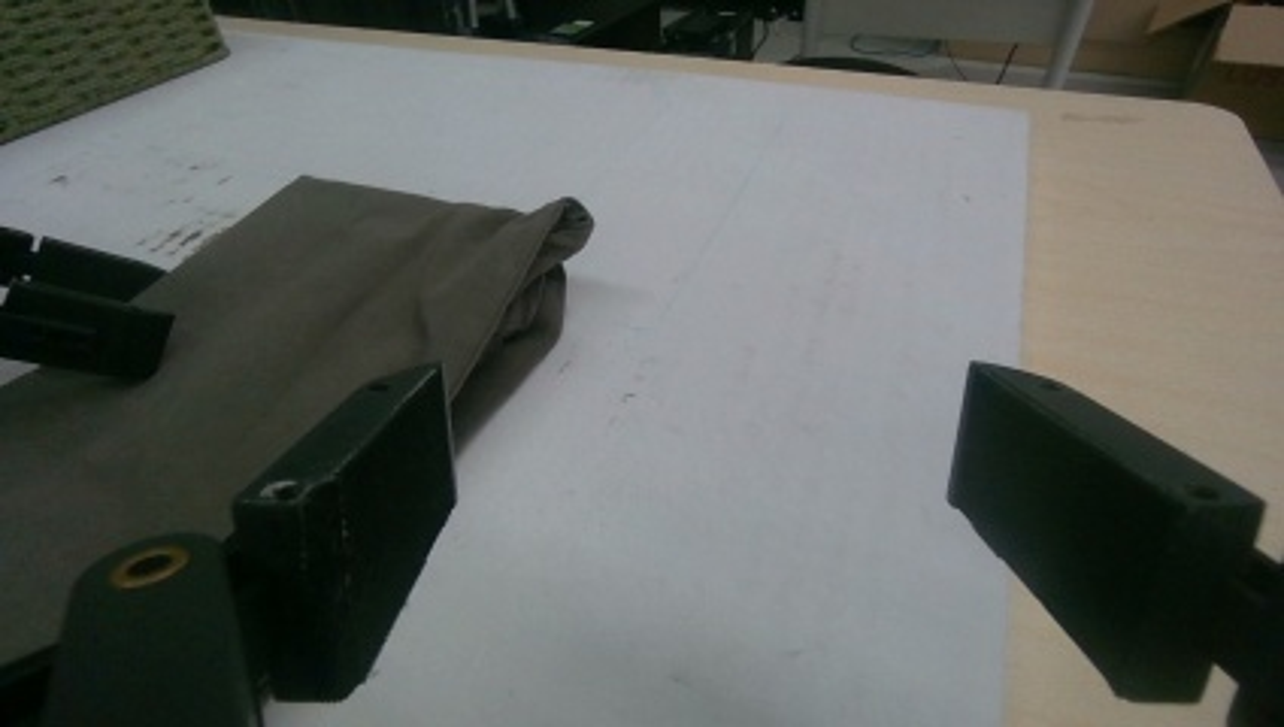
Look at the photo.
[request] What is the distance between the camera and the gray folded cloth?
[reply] ~24.8 cm
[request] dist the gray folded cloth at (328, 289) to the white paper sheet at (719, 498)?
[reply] ~16.7 cm
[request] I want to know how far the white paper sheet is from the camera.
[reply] ~18.9 cm
